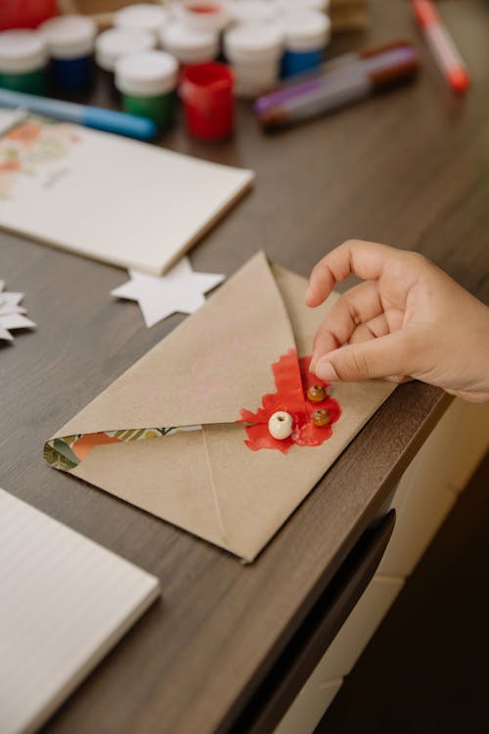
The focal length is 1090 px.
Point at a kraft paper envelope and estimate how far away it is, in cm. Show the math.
Location: (209, 417)
Opposite edges: (124, 499), (335, 297)
Span in the image = √((335 - 124)² + (499 - 297)²) = 292 px
True span ≈ 12.6 cm
Distance from the camera = focal length × true span / span in the image = 1090 × 12.6 / 292 = 47.0 cm
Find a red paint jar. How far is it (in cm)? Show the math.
Location: (208, 100)
Opposite edges: (204, 64), (212, 139)
Span in the image = √((212 - 204)² + (139 - 64)²) = 75 px
True span ≈ 4.2 cm
Distance from the camera = focal length × true span / span in the image = 1090 × 4.2 / 75 = 61.0 cm
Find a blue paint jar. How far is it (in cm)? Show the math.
Location: (70, 51)
Opposite edges: (67, 15), (73, 91)
Span in the image = √((73 - 67)² + (91 - 15)²) = 76 px
True span ≈ 4.5 cm
Distance from the camera = focal length × true span / span in the image = 1090 × 4.5 / 76 = 64.5 cm
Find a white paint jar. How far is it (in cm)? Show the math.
Location: (254, 57)
Opposite edges: (252, 23), (254, 96)
Span in the image = √((254 - 252)² + (96 - 23)²) = 73 px
True span ≈ 4.2 cm
Distance from the camera = focal length × true span / span in the image = 1090 × 4.2 / 73 = 62.7 cm
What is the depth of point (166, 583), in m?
0.434
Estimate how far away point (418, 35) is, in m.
0.706
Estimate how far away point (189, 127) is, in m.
0.624
